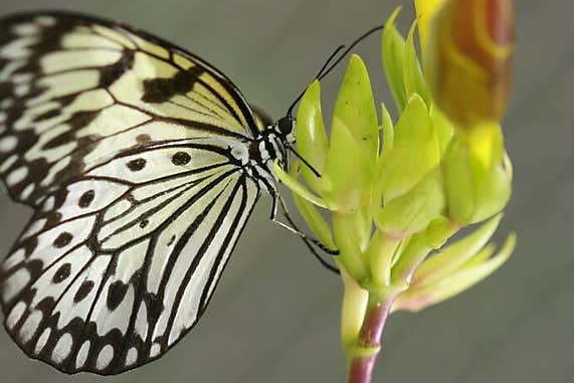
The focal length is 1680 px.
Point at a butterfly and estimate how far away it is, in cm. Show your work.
Position in the image: (119, 183)
Opposite edges: (102, 18), (132, 368)
Size in pixels = sqrt((132 - 102)^2 + (368 - 18)^2) = 351 px
True size: about 7.4 cm
Depth = focal length * true size / size in pixels = 1680 * 7.4 / 351 = 35.4 cm
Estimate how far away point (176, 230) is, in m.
0.362
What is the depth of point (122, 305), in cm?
34.2
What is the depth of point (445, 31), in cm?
24.4
